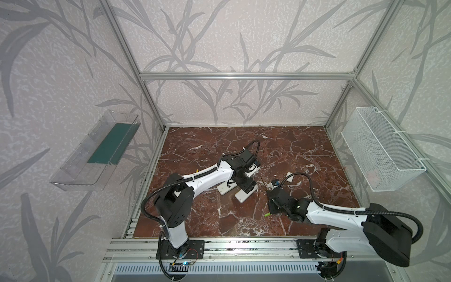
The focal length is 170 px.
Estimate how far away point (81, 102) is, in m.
0.641
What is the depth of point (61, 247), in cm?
56.7
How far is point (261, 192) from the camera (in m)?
0.933
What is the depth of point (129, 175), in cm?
92.3
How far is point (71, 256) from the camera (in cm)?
60.6
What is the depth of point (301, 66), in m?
0.958
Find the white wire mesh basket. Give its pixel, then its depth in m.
(383, 164), 0.789 m
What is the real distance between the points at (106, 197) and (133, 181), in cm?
19.2
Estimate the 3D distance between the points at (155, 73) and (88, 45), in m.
0.322
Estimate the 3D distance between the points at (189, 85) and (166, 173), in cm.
53.5
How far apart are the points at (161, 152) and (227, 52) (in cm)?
71.9
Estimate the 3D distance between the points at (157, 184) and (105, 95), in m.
0.503
